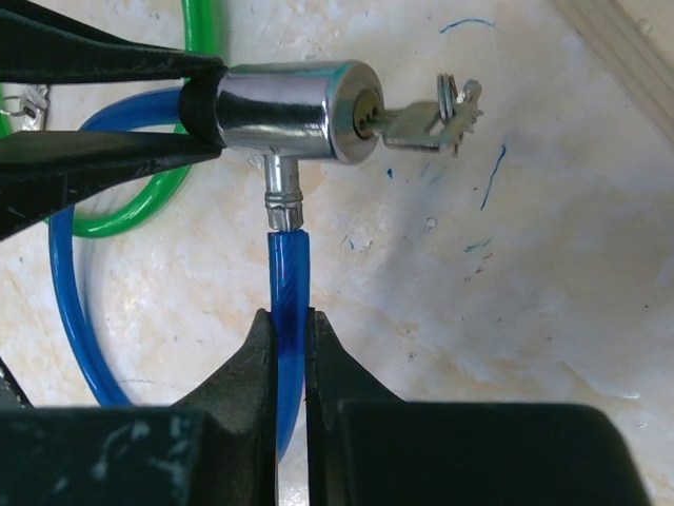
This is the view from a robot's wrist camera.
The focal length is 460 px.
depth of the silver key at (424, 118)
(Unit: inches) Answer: 4.2 in
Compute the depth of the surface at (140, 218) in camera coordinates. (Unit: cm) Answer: 23.5 cm
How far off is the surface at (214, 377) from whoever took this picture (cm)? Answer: 8.9 cm
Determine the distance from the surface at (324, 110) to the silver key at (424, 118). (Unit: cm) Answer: 2.4 cm
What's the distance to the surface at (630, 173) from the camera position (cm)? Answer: 15.3 cm
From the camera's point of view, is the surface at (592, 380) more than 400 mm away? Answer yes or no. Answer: No
